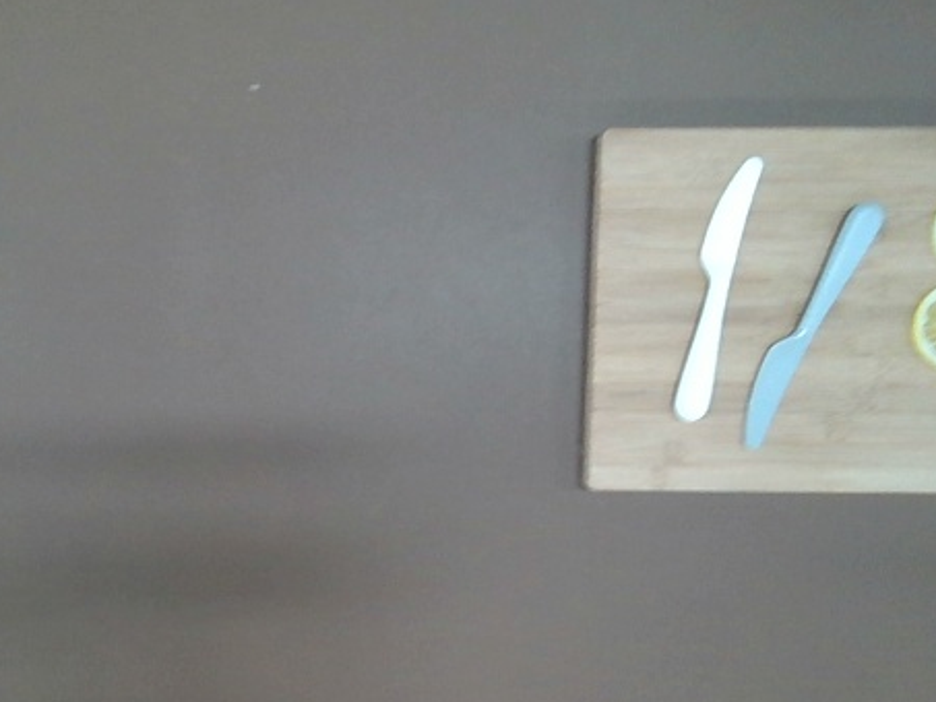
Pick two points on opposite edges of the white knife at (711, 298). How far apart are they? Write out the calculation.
Physical span ≈ 16.7 cm
Endpoints: (684, 420), (740, 168)
Span in the image = √((740 − 684)² + (420 − 168)²) = 258 px
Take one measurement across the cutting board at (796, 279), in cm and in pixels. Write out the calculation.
Physical span ≈ 23.8 cm
Endpoints: (796, 129), (796, 490)
Span in the image = 490 − 129 = 361 px
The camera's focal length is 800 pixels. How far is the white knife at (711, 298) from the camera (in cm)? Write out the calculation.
Distance = focal length × physical span / span in the image = 800 × 16.7 / 258 = 51.8 cm
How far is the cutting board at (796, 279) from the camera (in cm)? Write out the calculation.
Distance = focal length × physical span / span in the image = 800 × 23.8 / 361 = 52.7 cm
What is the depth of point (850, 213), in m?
0.51
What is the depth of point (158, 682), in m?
0.59
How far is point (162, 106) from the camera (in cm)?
53.3
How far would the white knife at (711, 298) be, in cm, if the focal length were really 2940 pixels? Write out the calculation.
Distance = focal length × physical span / span in the image = 2940 × 16.7 / 258 = 190.3 cm
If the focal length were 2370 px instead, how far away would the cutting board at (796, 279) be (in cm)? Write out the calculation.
Distance = focal length × physical span / span in the image = 2370 × 23.8 / 361 = 156.2 cm
